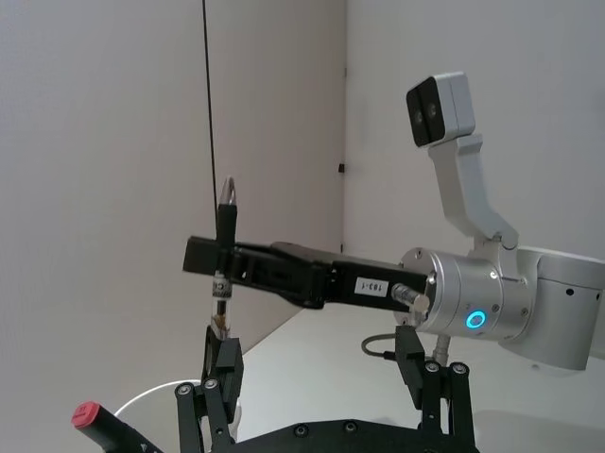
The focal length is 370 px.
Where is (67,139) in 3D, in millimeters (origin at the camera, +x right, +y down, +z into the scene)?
(-198, -69, 308)

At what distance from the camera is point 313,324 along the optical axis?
0.647 m

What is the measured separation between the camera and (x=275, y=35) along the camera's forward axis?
0.540 meters

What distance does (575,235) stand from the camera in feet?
2.073

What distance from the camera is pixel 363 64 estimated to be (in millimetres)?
727

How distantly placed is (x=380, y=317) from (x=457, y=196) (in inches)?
18.55

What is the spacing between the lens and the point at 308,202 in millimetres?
683

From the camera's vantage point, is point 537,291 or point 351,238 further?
point 351,238

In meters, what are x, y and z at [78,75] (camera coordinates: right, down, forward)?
(-0.191, -0.124, 0.312)

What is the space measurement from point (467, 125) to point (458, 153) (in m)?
0.019

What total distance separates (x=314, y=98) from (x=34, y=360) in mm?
543

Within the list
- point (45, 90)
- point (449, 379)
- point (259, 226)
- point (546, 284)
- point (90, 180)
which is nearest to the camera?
point (449, 379)

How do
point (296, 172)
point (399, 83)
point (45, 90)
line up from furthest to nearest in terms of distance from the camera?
point (399, 83) → point (296, 172) → point (45, 90)

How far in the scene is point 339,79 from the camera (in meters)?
0.737

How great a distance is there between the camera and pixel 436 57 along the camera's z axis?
665mm

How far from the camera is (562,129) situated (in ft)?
1.979

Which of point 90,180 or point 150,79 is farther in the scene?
point 150,79

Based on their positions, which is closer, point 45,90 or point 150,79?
point 45,90

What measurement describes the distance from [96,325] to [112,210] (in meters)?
0.108

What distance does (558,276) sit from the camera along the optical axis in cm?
25.6

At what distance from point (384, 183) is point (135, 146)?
51.2 cm

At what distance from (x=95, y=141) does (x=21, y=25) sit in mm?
96

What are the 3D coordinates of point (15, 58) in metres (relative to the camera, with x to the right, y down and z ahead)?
(-0.213, -0.120, 0.272)
